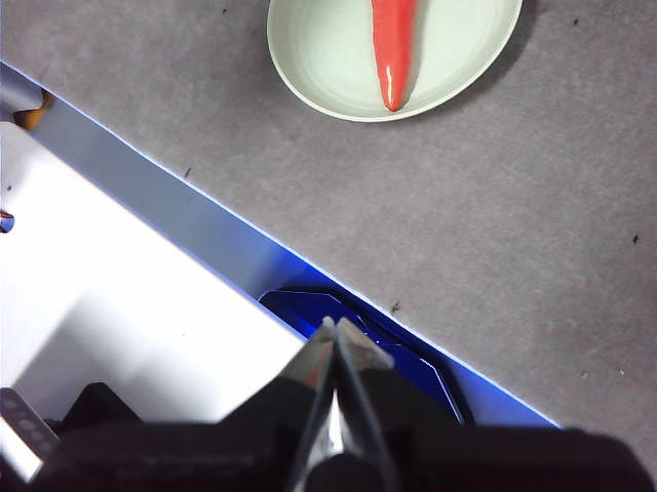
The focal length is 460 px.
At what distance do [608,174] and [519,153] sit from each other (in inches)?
2.29

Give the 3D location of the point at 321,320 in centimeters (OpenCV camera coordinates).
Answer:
(-3.3, 16.9, 102.9)

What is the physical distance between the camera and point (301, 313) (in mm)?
1046

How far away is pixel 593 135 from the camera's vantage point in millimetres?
320

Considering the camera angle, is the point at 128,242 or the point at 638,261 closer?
the point at 638,261

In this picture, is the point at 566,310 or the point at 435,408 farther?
the point at 566,310

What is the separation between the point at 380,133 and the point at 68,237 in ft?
1.004

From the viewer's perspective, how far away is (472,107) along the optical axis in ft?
1.152

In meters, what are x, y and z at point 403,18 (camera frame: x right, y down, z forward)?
(0.051, -0.171, 0.352)

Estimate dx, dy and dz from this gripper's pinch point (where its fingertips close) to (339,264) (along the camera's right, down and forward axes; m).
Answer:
(0.002, -0.010, 0.222)

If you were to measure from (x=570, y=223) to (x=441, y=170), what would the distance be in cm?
9.5

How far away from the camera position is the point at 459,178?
34.3cm

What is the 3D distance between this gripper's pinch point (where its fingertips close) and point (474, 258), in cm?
21.8

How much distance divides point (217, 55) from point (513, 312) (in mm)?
338

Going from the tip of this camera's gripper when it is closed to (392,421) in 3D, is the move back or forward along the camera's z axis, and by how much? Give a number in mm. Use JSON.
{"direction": "back", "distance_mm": 54}

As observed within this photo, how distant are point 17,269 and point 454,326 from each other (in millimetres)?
408

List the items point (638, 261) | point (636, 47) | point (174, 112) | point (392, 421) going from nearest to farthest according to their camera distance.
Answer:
point (392, 421)
point (638, 261)
point (636, 47)
point (174, 112)

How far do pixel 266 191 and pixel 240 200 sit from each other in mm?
24

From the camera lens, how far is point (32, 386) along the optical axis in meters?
0.417

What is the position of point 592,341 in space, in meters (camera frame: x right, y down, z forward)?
(0.163, 0.062, 0.297)

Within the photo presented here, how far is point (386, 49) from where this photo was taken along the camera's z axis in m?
0.350

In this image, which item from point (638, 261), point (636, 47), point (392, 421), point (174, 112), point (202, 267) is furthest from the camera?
point (174, 112)

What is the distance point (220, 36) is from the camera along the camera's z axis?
1.416 feet

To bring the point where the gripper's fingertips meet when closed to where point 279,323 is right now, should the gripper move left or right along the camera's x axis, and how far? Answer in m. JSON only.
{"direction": "left", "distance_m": 0.046}

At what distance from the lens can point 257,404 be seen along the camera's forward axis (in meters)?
0.086

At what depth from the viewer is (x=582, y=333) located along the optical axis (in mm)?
300

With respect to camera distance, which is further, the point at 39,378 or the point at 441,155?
the point at 39,378
